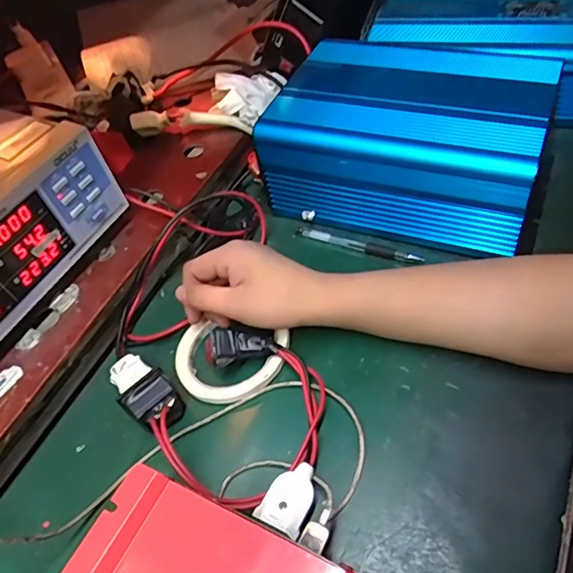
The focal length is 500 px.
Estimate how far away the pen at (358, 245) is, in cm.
50.6
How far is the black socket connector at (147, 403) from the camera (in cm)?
39.7
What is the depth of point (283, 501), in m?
0.341
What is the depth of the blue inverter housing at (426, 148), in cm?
51.0
